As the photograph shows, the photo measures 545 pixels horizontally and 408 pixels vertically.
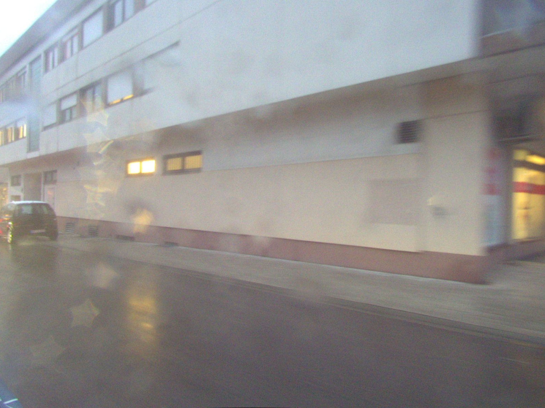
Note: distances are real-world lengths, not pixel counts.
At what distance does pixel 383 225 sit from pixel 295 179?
7.89 feet

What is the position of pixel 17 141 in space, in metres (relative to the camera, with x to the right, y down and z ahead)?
(-16.09, -3.84, 20.48)

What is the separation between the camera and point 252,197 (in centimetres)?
933

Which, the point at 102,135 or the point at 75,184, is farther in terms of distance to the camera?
the point at 75,184

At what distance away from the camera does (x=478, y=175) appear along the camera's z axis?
6.16 m

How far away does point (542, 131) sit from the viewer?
726cm

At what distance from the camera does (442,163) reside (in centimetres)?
653

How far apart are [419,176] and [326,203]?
6.78 ft

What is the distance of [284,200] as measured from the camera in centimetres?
871

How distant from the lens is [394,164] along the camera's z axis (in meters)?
7.02

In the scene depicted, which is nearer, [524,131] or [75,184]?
[524,131]

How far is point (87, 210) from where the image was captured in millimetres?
15731

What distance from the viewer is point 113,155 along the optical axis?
1424 centimetres

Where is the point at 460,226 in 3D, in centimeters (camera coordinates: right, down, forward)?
(336, 39, 631)

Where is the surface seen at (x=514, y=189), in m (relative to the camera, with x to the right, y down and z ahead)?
(5.69, -0.32, 8.37)

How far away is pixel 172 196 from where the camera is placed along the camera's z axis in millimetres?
11610

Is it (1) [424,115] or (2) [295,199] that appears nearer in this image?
(1) [424,115]

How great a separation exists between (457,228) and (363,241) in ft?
5.82

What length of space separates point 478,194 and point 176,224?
28.6 feet

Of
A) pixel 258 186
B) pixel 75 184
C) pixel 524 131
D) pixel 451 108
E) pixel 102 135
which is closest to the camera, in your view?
pixel 451 108

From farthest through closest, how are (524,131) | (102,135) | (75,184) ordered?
(75,184) → (102,135) → (524,131)

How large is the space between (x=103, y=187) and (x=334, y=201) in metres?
11.4

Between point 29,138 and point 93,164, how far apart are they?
7096 millimetres
